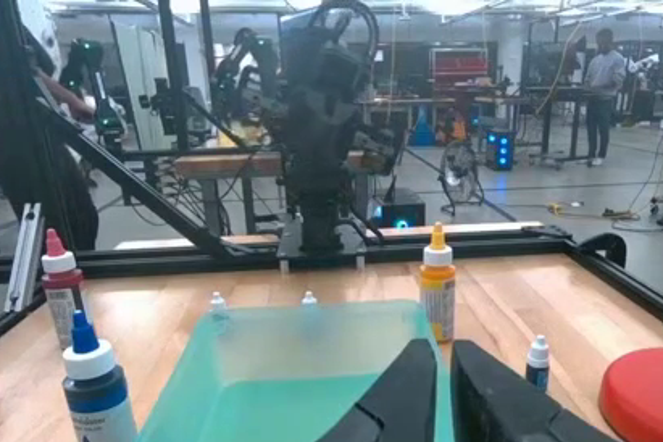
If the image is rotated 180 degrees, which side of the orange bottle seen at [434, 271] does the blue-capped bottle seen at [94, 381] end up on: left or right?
right
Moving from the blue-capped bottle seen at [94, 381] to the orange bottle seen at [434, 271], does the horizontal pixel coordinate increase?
yes
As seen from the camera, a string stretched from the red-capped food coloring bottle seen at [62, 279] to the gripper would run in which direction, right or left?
right
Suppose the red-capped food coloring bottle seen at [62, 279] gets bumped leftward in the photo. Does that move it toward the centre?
no
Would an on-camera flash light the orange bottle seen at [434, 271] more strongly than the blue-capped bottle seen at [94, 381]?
no
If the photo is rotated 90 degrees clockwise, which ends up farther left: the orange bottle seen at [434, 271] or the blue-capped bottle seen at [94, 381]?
the blue-capped bottle
